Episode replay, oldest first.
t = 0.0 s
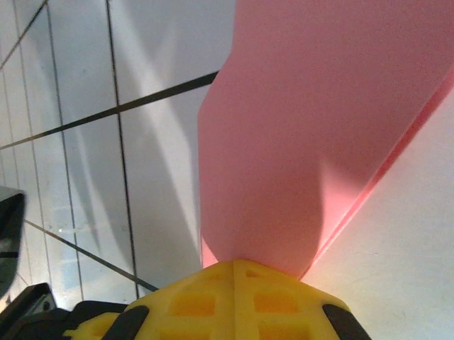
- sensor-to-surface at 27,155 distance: 316 millimeters.
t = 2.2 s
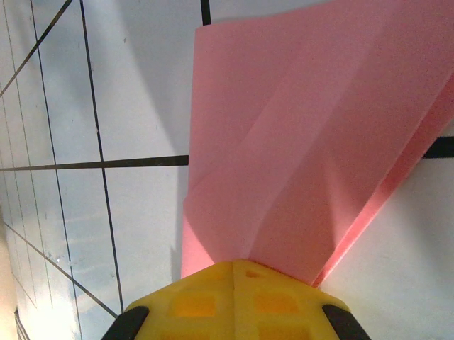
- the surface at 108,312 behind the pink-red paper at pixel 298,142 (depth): 120 millimeters.
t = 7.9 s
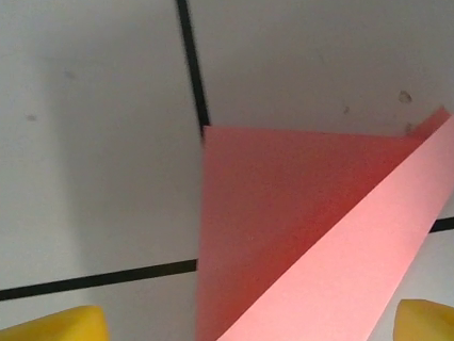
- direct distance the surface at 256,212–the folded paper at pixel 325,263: 26 millimeters.
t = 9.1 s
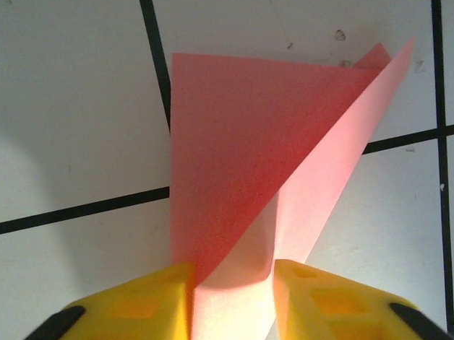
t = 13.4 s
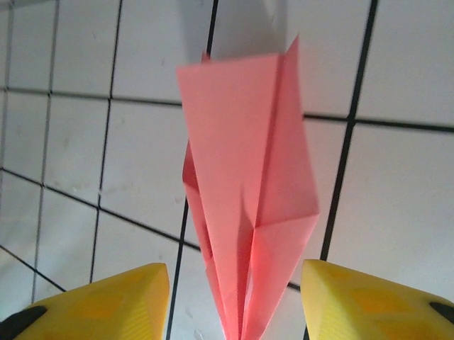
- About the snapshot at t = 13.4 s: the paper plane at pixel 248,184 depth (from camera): 162 millimeters.
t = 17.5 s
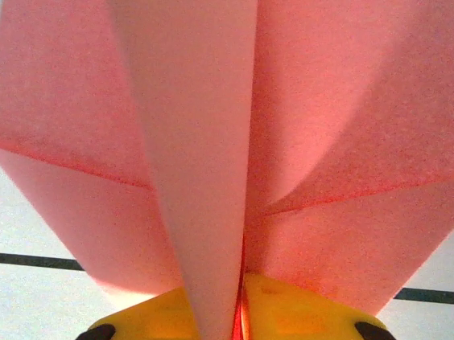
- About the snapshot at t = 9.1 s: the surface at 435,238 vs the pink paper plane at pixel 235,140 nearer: The pink paper plane at pixel 235,140.
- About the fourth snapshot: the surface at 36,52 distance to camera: 88 millimeters.
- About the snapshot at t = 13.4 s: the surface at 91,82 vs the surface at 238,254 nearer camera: The surface at 238,254.
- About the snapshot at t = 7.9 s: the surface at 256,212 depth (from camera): 132 millimeters.
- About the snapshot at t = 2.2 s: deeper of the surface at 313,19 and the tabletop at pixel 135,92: The tabletop at pixel 135,92.
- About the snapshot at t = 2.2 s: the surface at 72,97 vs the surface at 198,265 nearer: The surface at 198,265.
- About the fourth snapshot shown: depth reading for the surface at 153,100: 95 millimeters.
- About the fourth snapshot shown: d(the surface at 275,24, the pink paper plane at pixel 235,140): 41 millimeters.
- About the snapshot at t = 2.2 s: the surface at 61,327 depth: 301 millimeters.
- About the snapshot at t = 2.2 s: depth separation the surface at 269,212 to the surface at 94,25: 65 millimeters.
